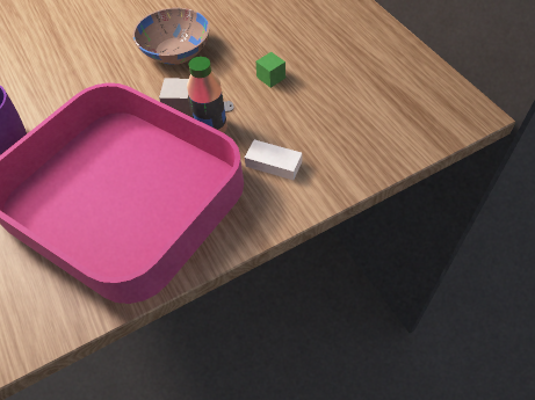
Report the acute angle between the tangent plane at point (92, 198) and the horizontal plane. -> about 0°
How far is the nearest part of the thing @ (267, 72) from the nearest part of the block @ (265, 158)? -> about 13.7 cm
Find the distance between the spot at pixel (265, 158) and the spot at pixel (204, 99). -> about 12.1 cm
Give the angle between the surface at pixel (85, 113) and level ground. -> about 90°
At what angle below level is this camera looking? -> about 55°
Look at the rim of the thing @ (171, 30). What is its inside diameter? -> about 12.6 cm
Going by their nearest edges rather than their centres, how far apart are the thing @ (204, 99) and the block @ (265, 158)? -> about 6.0 cm
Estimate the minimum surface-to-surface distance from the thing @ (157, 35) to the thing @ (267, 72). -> about 9.9 cm
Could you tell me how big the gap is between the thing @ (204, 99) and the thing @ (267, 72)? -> about 10.3 cm
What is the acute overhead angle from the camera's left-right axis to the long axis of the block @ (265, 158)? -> about 22°
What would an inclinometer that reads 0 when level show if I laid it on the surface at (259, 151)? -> about 0°
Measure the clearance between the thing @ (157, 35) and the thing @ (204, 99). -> about 11.2 cm
